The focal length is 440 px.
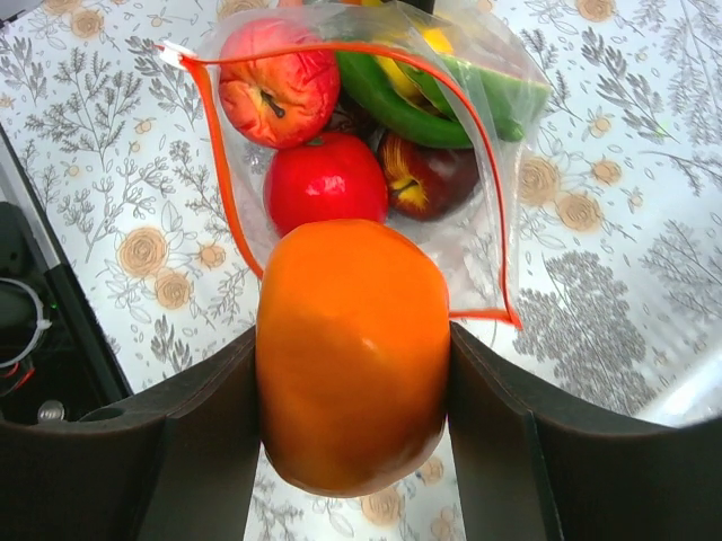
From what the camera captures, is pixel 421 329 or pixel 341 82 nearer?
pixel 421 329

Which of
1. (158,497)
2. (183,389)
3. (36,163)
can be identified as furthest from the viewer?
(36,163)

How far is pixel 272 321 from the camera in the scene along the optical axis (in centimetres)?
11.4

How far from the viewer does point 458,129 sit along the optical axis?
0.788 feet

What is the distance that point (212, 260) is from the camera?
33.8 cm

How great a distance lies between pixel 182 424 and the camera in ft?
0.233

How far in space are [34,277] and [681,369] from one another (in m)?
0.480

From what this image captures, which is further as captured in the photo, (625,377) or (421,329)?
(625,377)

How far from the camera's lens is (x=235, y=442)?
0.325 feet

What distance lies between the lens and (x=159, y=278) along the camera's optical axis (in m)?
0.338

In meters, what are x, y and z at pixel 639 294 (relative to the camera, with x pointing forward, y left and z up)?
(0.311, -0.196, -0.014)

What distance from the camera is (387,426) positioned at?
11.0cm

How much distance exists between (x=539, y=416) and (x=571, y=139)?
321 mm

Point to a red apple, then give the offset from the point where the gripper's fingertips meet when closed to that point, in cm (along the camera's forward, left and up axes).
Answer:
(279, 82), offset (7.1, 4.0, 11.5)

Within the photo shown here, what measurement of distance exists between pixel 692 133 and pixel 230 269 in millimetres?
363

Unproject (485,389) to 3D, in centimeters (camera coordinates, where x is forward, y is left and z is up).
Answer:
(9.2, -2.6, -2.4)

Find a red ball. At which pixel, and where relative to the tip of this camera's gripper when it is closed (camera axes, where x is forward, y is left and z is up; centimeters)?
(325, 180), offset (9.7, 1.9, 7.2)

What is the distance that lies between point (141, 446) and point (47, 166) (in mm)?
400

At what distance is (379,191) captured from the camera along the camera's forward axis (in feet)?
0.871

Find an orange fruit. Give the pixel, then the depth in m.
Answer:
(351, 383), 0.107 m
